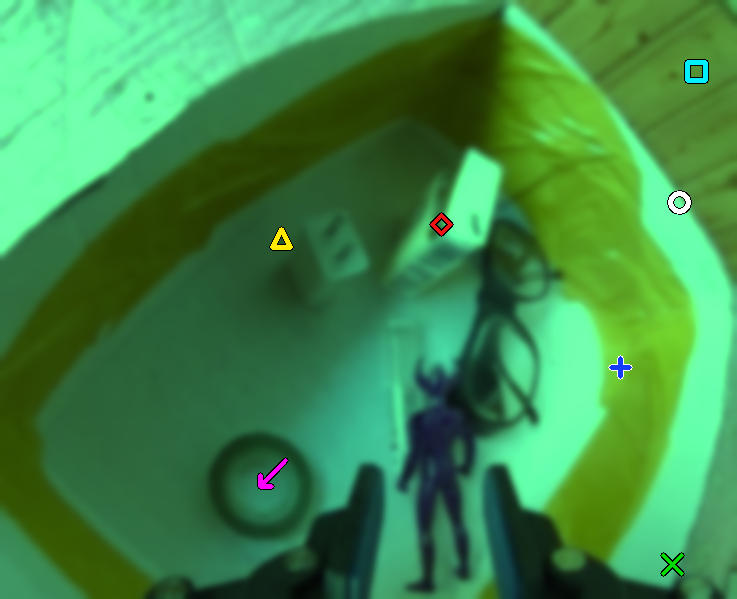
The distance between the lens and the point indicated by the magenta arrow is 18 cm.
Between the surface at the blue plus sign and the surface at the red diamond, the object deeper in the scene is the surface at the blue plus sign.
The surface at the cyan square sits 34 cm from the camera.
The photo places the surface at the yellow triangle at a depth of 23 cm.
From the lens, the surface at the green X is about 11 cm away.
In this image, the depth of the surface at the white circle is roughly 19 cm.
